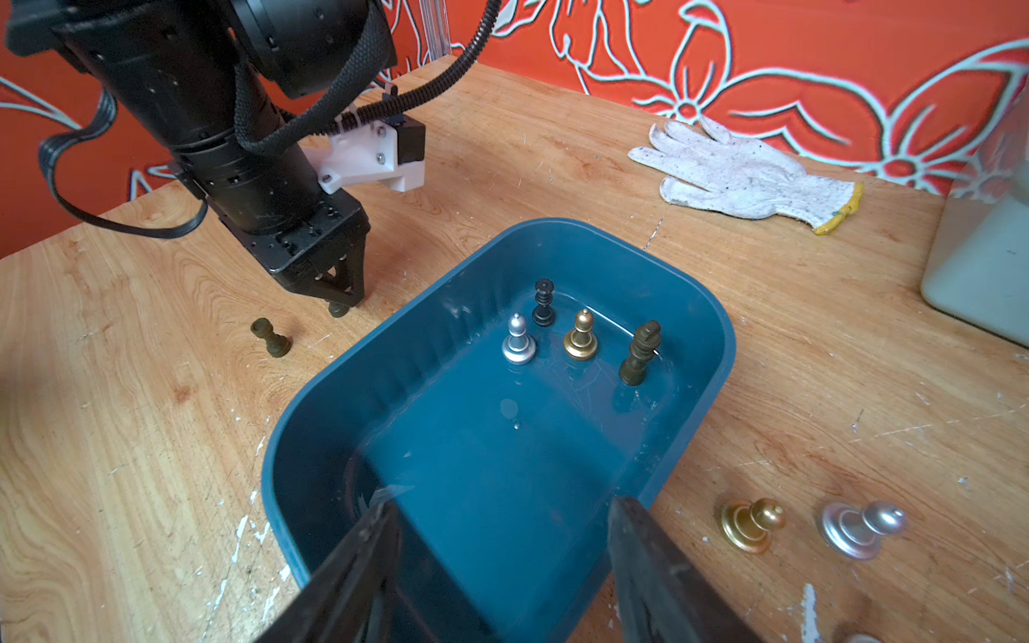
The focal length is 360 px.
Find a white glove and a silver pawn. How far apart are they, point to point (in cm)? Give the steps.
White glove: pixel (748, 179), depth ≈ 37.1 cm
Silver pawn: pixel (520, 344), depth ≈ 27.0 cm
Difference across the image ≈ 28.3 cm
Depth difference = 37.1 - 27.0 = 10.1 cm
Distance = √(difference across the image² + depth difference²) = √(28.3² + 10.1²) = 30.0 cm
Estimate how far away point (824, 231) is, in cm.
33.0
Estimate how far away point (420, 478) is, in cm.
22.7
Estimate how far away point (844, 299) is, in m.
0.29
